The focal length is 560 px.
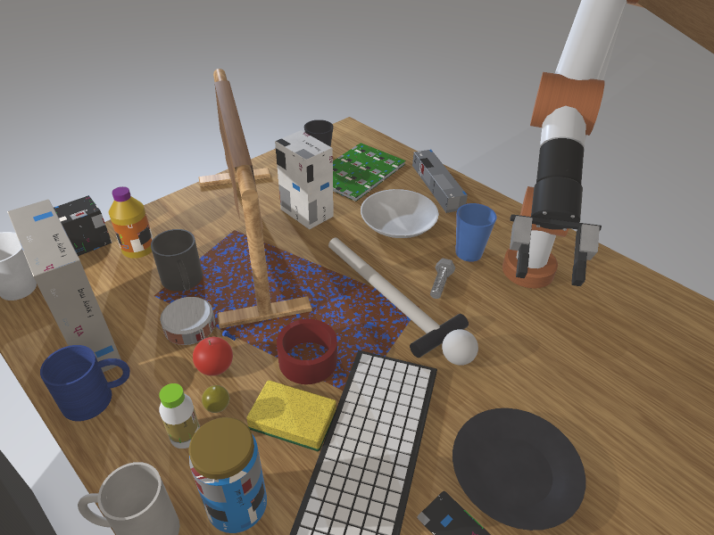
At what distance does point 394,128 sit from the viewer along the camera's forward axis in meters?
2.861

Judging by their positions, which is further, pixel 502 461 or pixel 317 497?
pixel 502 461

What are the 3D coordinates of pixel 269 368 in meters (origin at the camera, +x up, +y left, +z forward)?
(-0.161, 0.139, 0.888)

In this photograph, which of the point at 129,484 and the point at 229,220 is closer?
the point at 129,484

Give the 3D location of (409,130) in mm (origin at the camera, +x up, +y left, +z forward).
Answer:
(701, -267, 2851)

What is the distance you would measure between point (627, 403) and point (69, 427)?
831mm

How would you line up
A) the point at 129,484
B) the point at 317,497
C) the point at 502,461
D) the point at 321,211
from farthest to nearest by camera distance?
the point at 321,211 → the point at 502,461 → the point at 317,497 → the point at 129,484

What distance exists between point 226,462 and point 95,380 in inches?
11.63

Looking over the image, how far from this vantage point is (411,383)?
33.47 inches

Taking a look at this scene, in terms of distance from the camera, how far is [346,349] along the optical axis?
36.23 inches

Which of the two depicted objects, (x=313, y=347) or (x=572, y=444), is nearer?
(x=572, y=444)

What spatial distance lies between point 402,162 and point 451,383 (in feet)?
2.095

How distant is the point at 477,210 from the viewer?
107.9 centimetres

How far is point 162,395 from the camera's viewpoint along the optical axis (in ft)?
2.381

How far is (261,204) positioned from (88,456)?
0.620 meters

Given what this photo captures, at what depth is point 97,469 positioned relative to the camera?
0.756 m

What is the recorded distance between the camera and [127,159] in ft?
8.505

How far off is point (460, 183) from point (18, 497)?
1116 mm

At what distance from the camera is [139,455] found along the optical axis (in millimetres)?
773

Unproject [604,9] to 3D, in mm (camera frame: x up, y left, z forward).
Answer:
(347, -332, 748)

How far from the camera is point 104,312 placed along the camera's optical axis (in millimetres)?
971

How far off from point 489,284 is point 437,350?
197 mm

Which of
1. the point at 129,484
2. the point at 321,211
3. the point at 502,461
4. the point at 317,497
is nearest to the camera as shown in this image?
the point at 129,484
